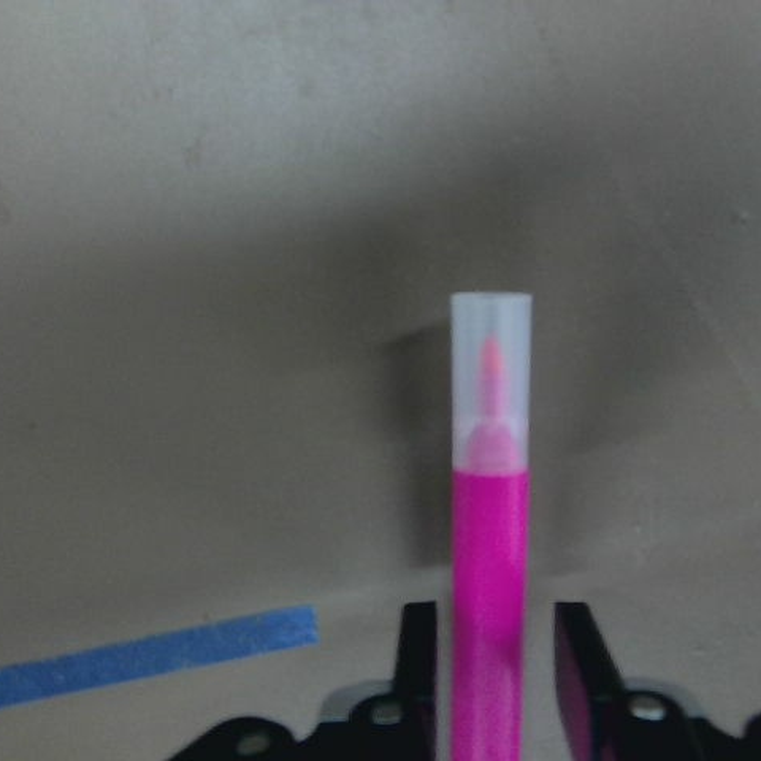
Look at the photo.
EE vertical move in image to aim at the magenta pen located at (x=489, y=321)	Up.
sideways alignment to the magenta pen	0.2cm left.
